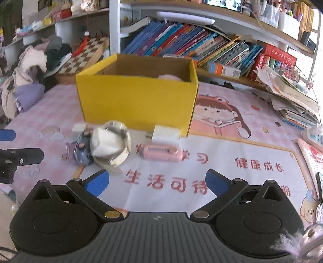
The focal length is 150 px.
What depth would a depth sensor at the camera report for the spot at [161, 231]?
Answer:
2 in
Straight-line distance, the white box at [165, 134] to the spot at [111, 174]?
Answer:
5 in
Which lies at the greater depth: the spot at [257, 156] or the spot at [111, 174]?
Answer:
The spot at [257, 156]
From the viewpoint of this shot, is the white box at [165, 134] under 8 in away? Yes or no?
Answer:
No
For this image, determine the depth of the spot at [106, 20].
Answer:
27 in
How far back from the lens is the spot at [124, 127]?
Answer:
10 in
